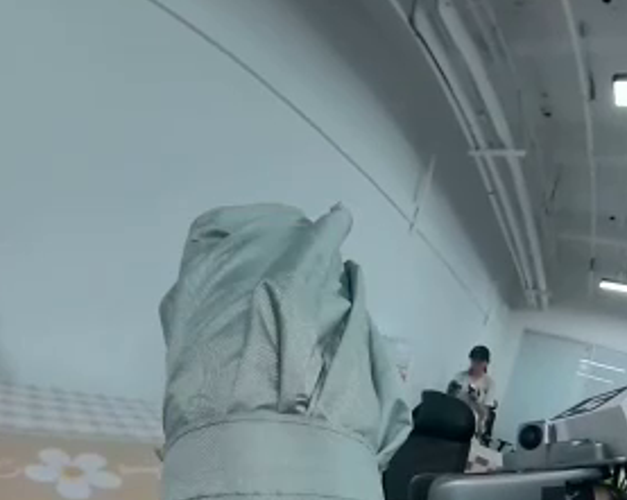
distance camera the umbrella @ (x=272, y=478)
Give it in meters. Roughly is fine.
0.07 m
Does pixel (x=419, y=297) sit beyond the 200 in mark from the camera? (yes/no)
no
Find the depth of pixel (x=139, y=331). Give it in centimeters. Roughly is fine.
108 cm
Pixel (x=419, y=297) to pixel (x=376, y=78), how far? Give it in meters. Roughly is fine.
1.59 m
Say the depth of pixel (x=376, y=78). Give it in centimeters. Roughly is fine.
217 cm
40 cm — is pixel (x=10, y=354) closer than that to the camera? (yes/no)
no
